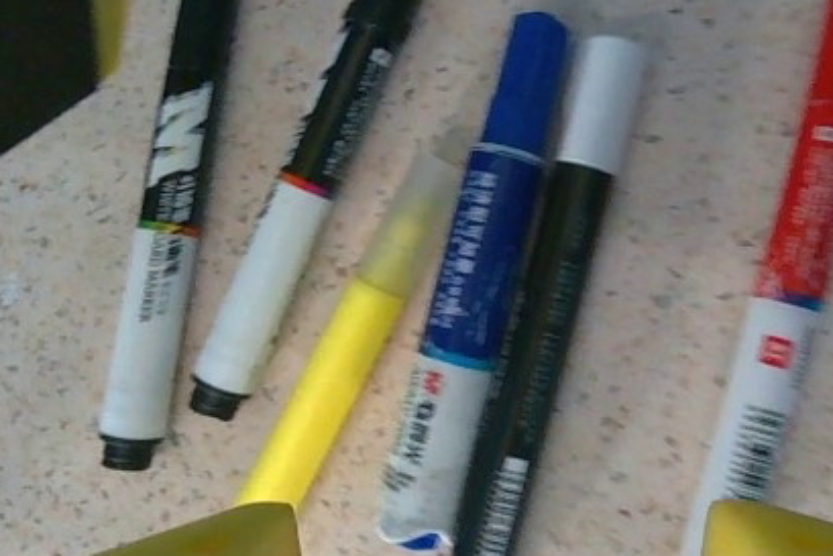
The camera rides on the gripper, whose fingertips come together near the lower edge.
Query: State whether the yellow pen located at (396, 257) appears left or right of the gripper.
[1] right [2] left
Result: [2] left
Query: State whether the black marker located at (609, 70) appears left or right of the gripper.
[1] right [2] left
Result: [1] right
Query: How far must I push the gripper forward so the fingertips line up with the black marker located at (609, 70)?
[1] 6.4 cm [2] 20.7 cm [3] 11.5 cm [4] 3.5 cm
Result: [3] 11.5 cm
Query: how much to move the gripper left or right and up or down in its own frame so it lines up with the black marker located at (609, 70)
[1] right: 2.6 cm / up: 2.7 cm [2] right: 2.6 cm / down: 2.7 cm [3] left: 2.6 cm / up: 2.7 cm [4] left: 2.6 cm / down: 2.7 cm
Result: [1] right: 2.6 cm / up: 2.7 cm
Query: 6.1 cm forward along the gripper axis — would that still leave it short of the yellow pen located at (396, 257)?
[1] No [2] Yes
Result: [2] Yes
